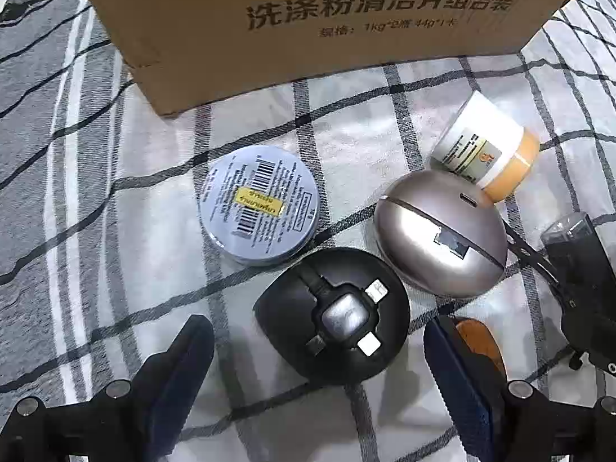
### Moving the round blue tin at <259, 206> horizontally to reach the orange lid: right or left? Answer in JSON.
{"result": "right"}

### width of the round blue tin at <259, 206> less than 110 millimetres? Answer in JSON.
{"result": true}

